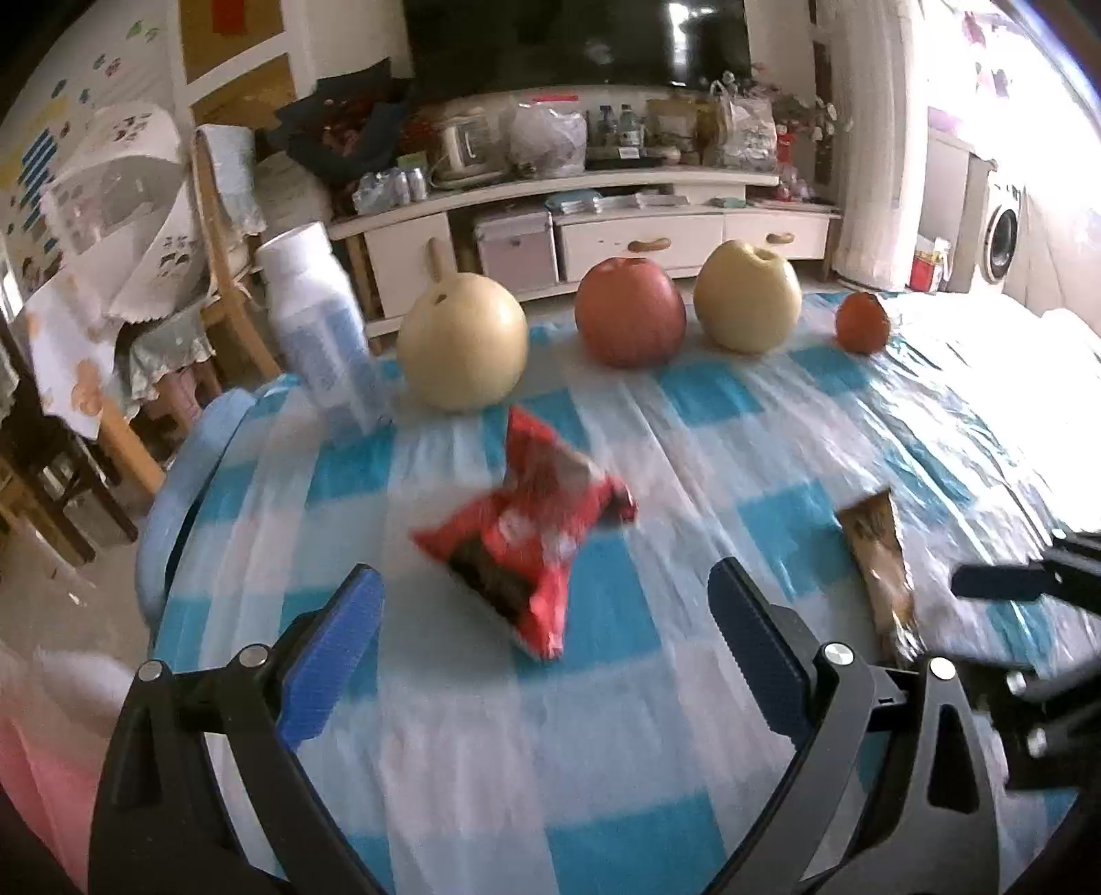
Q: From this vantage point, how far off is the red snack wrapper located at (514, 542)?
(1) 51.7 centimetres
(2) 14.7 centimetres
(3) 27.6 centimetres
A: 2
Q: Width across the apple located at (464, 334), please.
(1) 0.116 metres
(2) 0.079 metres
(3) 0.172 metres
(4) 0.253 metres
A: 2
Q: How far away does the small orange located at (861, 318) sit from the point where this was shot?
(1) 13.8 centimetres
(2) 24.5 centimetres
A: 2
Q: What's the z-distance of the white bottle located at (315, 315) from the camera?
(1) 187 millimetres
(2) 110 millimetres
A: 1
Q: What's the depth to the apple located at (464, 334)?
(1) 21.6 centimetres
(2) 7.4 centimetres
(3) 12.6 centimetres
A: 1
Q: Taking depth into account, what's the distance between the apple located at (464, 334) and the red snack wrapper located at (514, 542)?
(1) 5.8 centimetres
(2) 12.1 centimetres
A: 2
